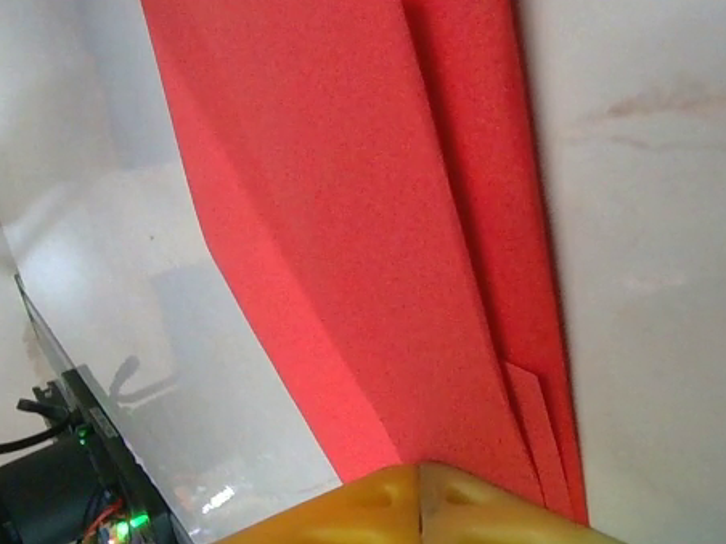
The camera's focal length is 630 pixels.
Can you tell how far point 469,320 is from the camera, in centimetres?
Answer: Point 469,320 sits about 7.0 centimetres away.
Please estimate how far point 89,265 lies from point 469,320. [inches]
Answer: Looks like 9.9 inches.
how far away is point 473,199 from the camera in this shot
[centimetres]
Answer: Close to 6.4 centimetres.
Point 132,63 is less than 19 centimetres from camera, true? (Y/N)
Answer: Y
